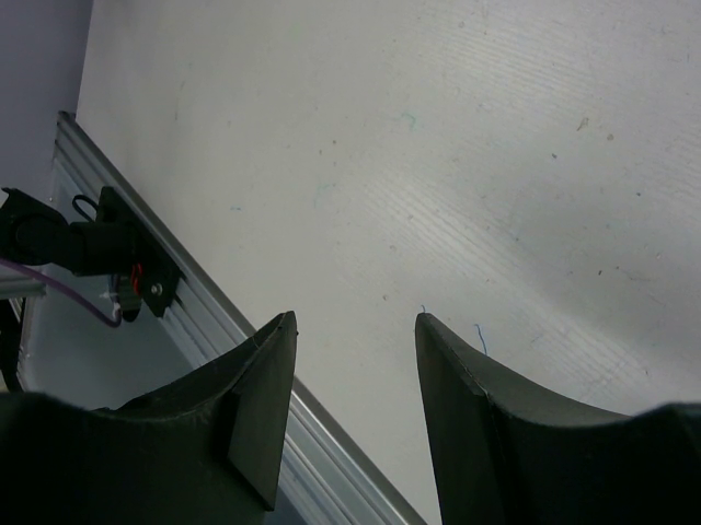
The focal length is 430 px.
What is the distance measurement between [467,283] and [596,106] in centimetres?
11.8

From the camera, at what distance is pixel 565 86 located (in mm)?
224

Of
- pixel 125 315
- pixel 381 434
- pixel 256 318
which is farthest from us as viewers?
pixel 125 315

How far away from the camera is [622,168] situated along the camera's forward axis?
211 millimetres

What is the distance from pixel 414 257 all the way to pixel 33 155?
67.1 centimetres

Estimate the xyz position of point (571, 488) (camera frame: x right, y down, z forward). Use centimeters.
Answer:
(2.4, 2.5, 4.8)

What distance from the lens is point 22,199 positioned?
0.412 m

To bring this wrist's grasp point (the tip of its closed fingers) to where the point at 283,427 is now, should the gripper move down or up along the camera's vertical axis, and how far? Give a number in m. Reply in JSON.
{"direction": "down", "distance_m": 0.028}

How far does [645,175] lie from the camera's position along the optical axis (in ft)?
0.674

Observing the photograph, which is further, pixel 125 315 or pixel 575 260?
pixel 125 315

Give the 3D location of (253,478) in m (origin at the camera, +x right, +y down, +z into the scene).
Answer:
(-0.022, 0.043, 0.089)

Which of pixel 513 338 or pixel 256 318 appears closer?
pixel 513 338

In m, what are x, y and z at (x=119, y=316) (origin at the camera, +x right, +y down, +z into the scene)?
(-0.314, 0.062, 0.561)

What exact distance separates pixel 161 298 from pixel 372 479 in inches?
12.08

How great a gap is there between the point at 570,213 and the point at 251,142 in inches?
10.75

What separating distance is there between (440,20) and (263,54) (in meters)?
0.169

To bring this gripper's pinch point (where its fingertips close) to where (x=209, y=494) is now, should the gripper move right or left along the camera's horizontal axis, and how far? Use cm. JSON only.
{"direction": "left", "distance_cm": 2.2}

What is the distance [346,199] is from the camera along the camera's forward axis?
0.321 m

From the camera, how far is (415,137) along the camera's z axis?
281 millimetres

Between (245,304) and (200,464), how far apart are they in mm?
357

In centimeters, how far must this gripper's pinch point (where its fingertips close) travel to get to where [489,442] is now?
8.6

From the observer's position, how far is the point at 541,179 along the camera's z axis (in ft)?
0.771

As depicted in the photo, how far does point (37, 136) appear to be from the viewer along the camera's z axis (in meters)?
0.643

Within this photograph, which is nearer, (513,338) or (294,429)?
(513,338)

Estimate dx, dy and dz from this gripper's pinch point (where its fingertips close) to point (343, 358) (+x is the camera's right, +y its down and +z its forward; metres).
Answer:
(-0.011, 0.051, 0.187)

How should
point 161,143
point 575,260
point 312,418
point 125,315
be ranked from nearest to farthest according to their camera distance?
point 575,260
point 312,418
point 161,143
point 125,315

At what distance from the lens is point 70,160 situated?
0.635 m
